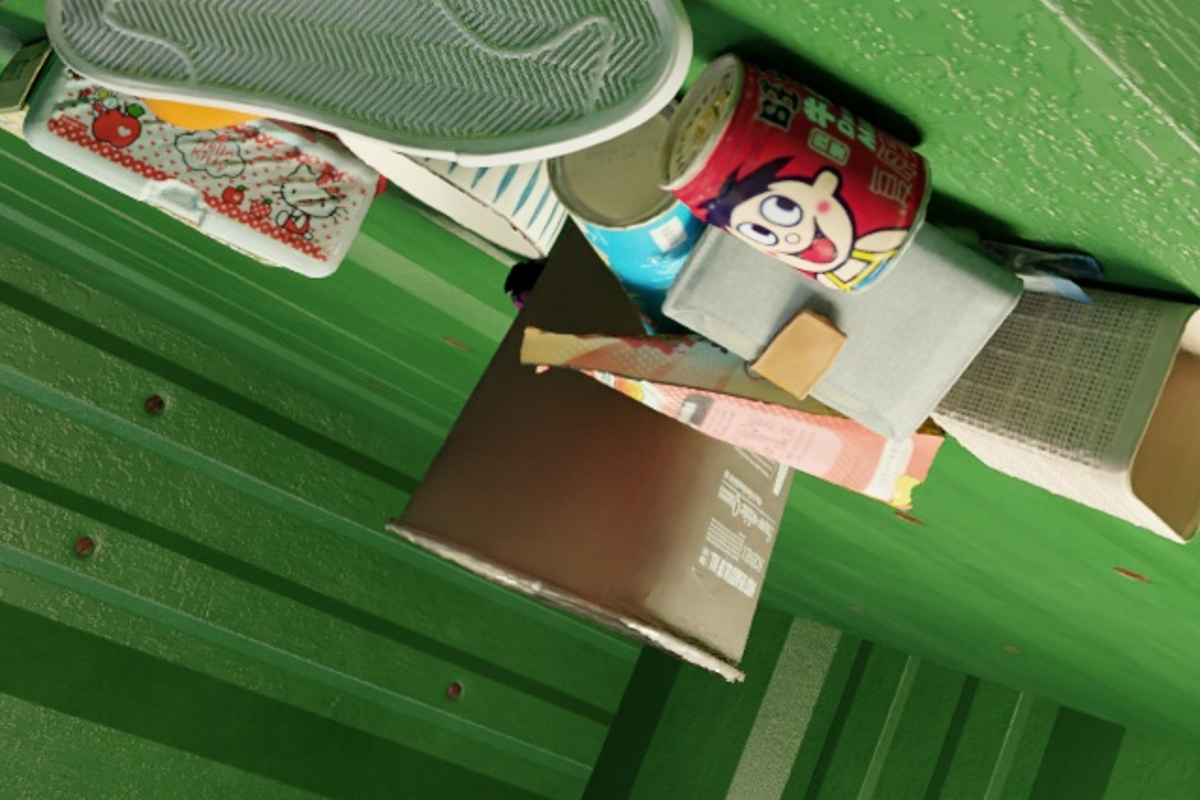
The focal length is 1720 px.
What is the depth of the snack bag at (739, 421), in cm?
86.7
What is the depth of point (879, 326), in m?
0.746
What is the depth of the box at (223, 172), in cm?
104.7
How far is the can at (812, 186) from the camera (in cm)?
68.8
